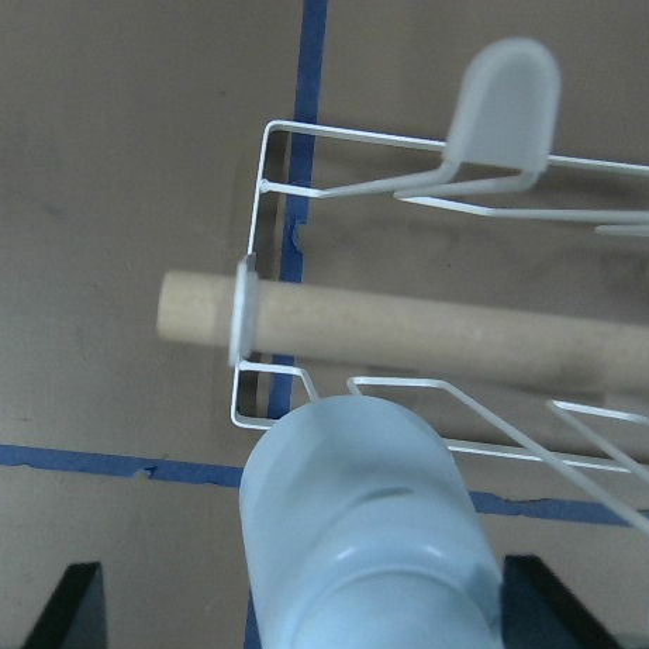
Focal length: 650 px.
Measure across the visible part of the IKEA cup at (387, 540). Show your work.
True size ≈ 6.4 cm
Endpoints: (246, 558), (482, 528)
Size in pixels = √((482 − 246)² + (558 − 528)²) = 238 px
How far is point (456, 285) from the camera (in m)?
0.29
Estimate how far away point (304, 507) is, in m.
0.17
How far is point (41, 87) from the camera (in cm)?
28.7
